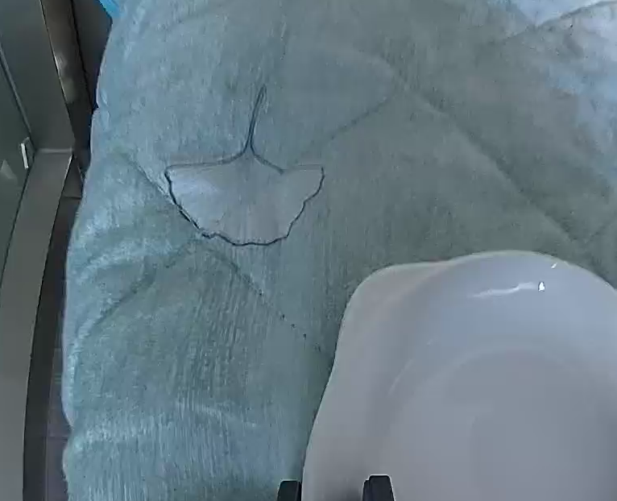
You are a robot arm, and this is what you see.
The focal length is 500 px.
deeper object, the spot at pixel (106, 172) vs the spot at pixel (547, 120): the spot at pixel (547, 120)
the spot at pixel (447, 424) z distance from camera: 13.2cm
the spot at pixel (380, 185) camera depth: 15.4cm
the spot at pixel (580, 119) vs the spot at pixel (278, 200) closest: the spot at pixel (278, 200)
